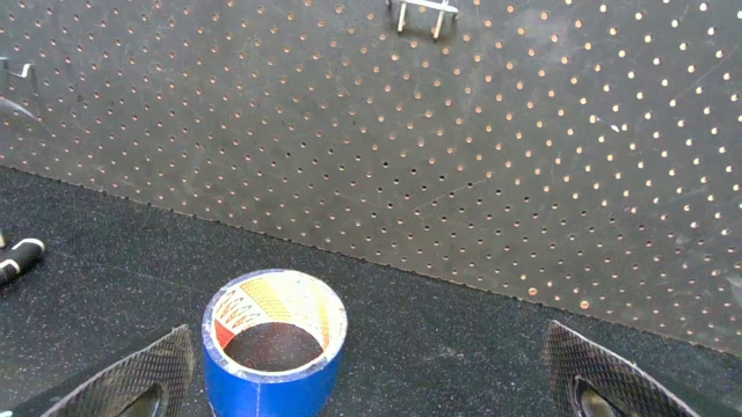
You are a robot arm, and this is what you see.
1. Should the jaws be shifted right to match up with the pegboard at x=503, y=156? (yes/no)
Yes
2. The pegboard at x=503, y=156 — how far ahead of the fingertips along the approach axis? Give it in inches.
9.1 in forward.
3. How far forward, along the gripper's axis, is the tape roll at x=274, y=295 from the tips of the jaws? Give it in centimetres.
I'd say 13.8 cm.
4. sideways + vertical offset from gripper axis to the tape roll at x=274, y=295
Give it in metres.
Move the gripper 0.071 m to the left and 0.110 m down.
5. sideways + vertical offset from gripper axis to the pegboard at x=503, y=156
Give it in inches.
To center the pegboard at x=503, y=156 on the tool axis, the gripper moves 4.3 in to the right and 1.4 in down.
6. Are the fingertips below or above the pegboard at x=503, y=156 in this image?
The fingertips appear below the pegboard at x=503, y=156 in the image.
